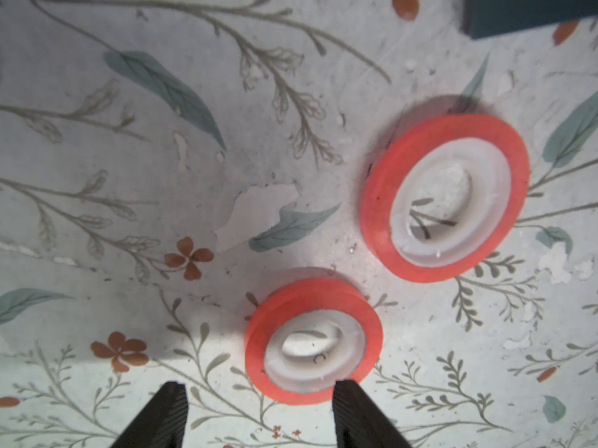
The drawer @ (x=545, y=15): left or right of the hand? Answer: Confirmed: right.
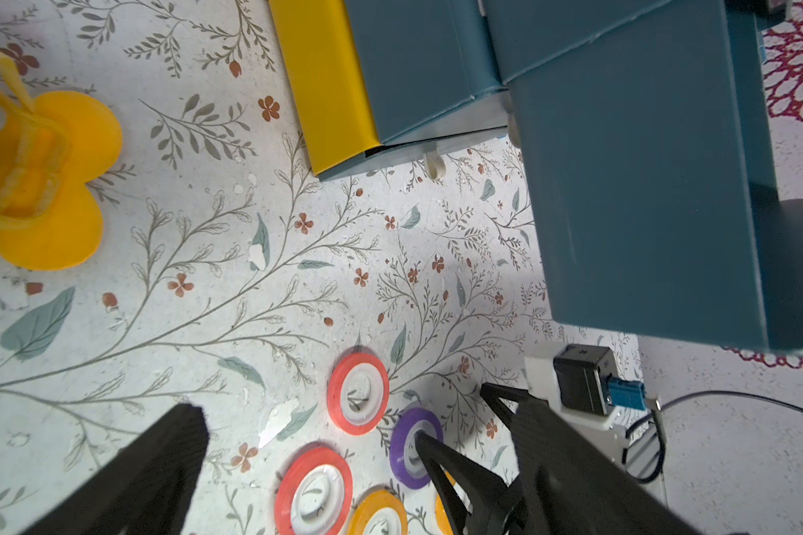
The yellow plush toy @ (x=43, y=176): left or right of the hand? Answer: Confirmed: left.
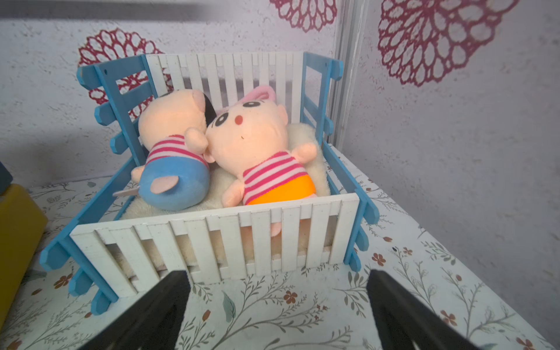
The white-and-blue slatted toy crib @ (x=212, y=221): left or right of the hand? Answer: Confirmed: left.
